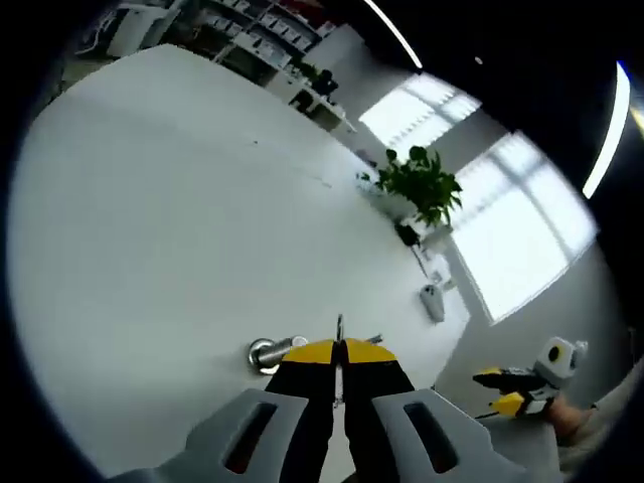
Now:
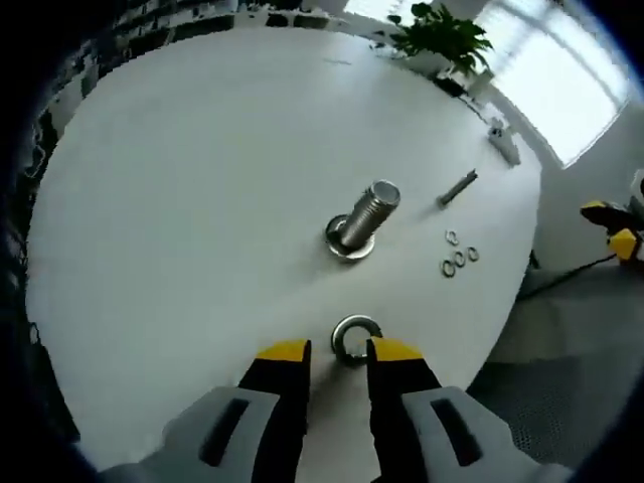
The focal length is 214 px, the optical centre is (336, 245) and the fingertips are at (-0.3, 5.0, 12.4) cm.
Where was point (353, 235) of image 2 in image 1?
[270, 359]
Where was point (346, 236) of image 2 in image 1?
[264, 356]
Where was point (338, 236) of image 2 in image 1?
[258, 353]
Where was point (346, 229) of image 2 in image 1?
[266, 352]
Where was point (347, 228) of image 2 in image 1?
[267, 352]
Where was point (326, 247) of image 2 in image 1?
[246, 356]
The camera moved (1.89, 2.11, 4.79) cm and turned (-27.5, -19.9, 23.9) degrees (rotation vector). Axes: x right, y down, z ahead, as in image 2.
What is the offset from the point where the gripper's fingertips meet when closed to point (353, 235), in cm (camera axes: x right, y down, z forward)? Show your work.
Match in image 1: (270, 359)
Lens distortion: too large to triangulate
Depth ≈ 13.5 cm
Right of the camera = (x - centre x) · depth / focal length = (353 - 336) · 13.5 / 214 = 1.1 cm
Down from the camera = (y - centre y) · depth / focal length = (235 - 245) · 13.5 / 214 = -0.6 cm
Offset = (right, down, depth) - fingertips = (1.1, -0.6, 13.5) - (-0.3, 5.0, 12.4) = (1.4, -5.6, 1.1) cm
If I closed now, would that point be between the fingertips? no
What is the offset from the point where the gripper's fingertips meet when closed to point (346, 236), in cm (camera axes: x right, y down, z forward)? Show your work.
Match in image 1: (264, 356)
Lens distortion: too large to triangulate
Depth ≈ 14.0 cm
Right of the camera = (x - centre x) · depth / focal length = (346 - 336) · 14.0 / 214 = 0.7 cm
Down from the camera = (y - centre y) · depth / focal length = (236 - 245) · 14.0 / 214 = -0.6 cm
Offset = (right, down, depth) - fingertips = (0.7, -0.6, 14.0) - (-0.3, 5.0, 12.4) = (1.0, -5.6, 1.6) cm
If I closed now, would that point be between the fingertips? no
